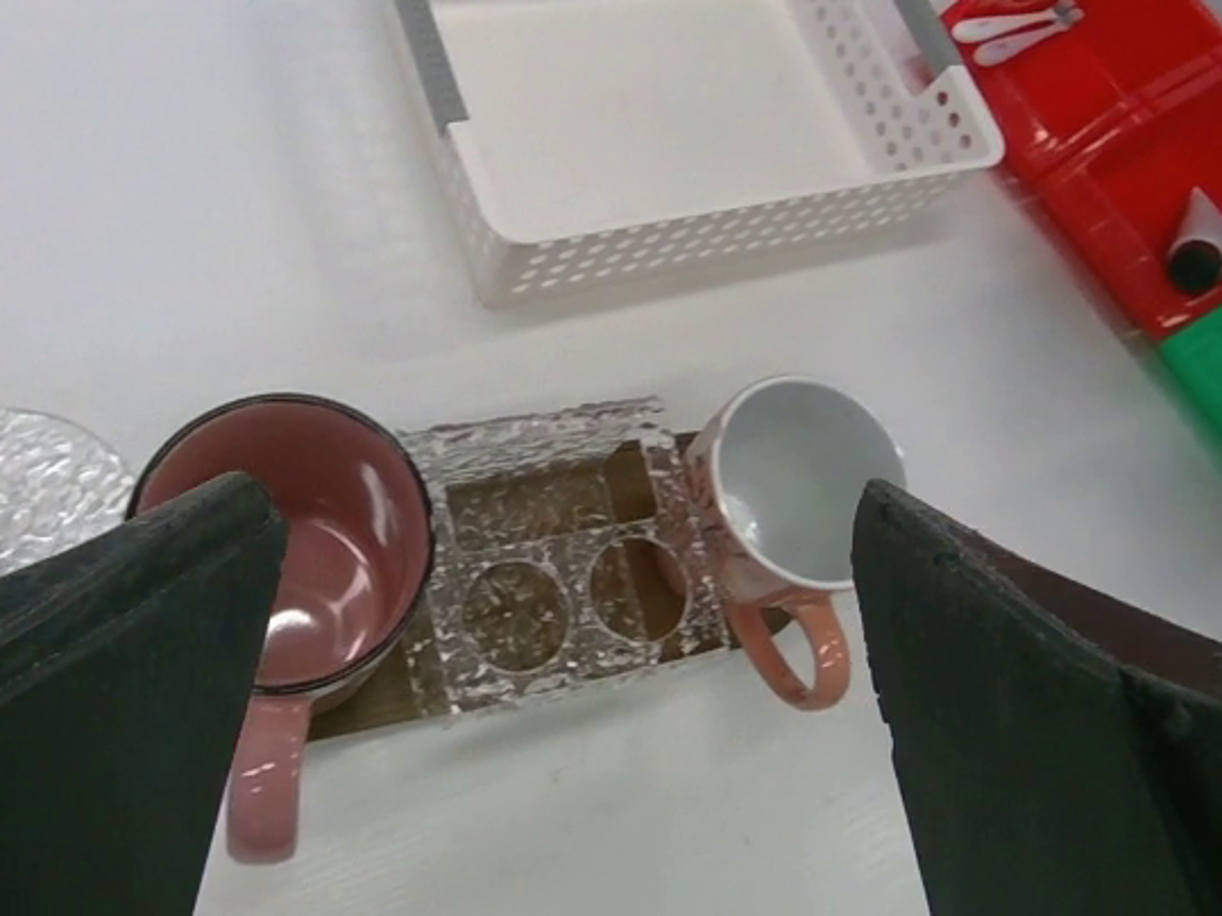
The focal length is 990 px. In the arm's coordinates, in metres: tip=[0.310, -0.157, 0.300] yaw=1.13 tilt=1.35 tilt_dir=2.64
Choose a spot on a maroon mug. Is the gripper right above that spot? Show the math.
Maroon mug: pixel (300, 440)
Going straight down, the gripper lands at: (410, 685)
Offset right in the picture ≈ -0.045 m
Offset up in the picture ≈ 0.068 m
Picture right, in the arm's axes = (cos(yaw), sin(yaw)) = (cos(1.13), sin(1.13)) = (0.427, 0.904)
Picture up, in the arm's axes = (-sin(yaw), cos(yaw)) = (-0.904, 0.427)
Move = offset right * picture right + offset up * picture up = -0.045 * (0.427, 0.904) + 0.068 * (-0.904, 0.427) = (-0.081, -0.012) m
Goal = tip + move = (0.310, -0.157) + (-0.081, -0.012) = (0.229, -0.169) m
Distance to move = sqrt((-0.081)^2 + (-0.012)^2) = 0.082 m
Lined up (within 0.02 m)? 0.082 >= 0.02, so no
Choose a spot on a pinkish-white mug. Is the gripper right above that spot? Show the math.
Pinkish-white mug: pixel (794, 445)
Going straight down, the gripper lands at: (410, 685)
Offset right in the picture ≈ 0.142 m
Offset up in the picture ≈ 0.098 m
Picture right, in the arm's axes = (cos(yaw), sin(yaw)) = (cos(1.13), sin(1.13)) = (0.427, 0.904)
Picture up, in the arm's axes = (-sin(yaw), cos(yaw)) = (-0.904, 0.427)
Move = offset right * picture right + offset up * picture up = 0.142 * (0.427, 0.904) + 0.098 * (-0.904, 0.427) = (-0.028, 0.170) m
Goal = tip + move = (0.310, -0.157) + (-0.028, 0.170) = (0.282, 0.013) m
Distance to move = sqrt((-0.028)^2 + 0.170^2) = 0.172 m
Lined up (within 0.02 m)? 0.172 >= 0.02, so no
